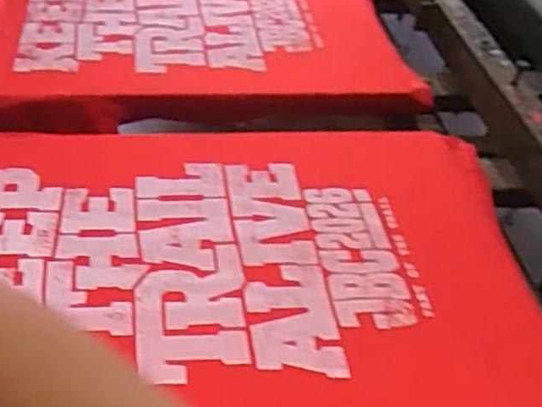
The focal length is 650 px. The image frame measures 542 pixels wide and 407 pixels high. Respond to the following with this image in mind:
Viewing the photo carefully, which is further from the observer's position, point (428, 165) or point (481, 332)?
point (428, 165)

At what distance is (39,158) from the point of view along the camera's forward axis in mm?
718

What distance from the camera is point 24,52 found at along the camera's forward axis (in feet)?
2.924

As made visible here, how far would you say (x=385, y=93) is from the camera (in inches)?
36.31

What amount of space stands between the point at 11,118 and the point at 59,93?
72mm

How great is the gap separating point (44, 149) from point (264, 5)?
0.473m

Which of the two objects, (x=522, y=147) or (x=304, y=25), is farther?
(x=304, y=25)

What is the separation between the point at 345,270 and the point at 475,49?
0.441 metres

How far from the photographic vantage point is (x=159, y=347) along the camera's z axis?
572 mm

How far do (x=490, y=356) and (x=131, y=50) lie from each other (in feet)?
2.027

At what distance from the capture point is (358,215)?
72.4 cm

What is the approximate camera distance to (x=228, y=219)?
0.699 meters

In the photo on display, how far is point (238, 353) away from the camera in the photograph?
0.578m

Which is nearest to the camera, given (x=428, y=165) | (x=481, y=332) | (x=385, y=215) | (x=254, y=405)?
(x=254, y=405)

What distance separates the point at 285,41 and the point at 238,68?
4.06 inches

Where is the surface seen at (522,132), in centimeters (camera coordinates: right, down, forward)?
(28.5, -8.2, 82.3)

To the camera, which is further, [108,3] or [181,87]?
[108,3]

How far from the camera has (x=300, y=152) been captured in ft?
2.611

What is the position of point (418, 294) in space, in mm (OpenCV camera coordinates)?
(137, 87, 657)

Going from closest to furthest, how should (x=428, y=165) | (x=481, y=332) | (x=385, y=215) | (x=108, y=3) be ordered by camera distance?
(x=481, y=332) < (x=385, y=215) < (x=428, y=165) < (x=108, y=3)

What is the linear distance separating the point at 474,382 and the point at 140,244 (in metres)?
0.328

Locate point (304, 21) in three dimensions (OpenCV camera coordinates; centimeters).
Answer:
(4.8, -27.9, 103.0)

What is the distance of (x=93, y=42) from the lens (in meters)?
0.924
